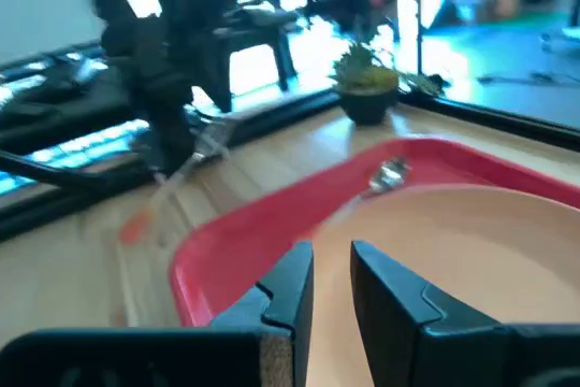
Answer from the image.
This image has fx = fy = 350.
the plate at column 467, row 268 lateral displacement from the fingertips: right: 12.5 cm
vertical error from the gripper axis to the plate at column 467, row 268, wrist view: down: 10.1 cm
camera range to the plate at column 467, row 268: 28.5 cm
